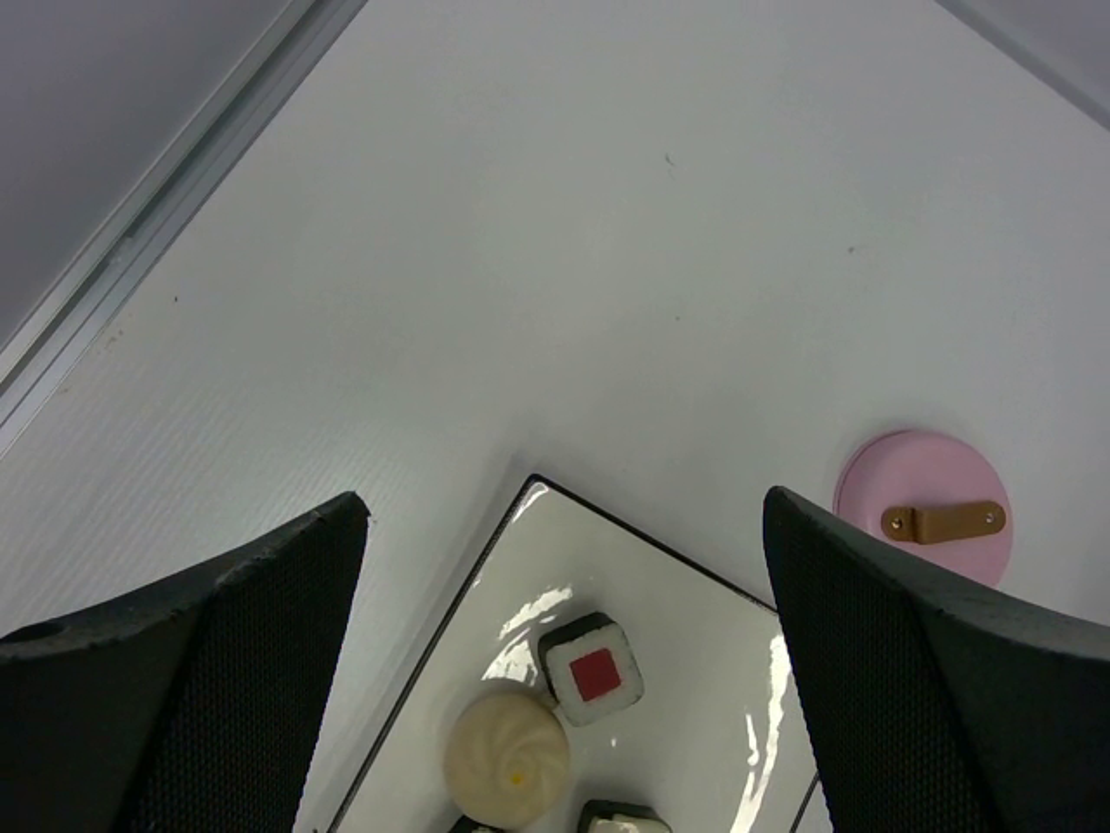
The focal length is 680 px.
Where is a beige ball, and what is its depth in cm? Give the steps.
Pixel: (507, 762)
Opposite edges: (444, 760), (569, 760)
Size in the image = 569 - 444 = 125 px
True size ≈ 5.8 cm
Depth = focal length · true size / size in the image = 680 · 5.8 / 125 = 31.6 cm
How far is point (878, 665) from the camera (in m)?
0.092
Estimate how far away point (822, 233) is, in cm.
42.5
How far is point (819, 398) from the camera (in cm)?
40.8
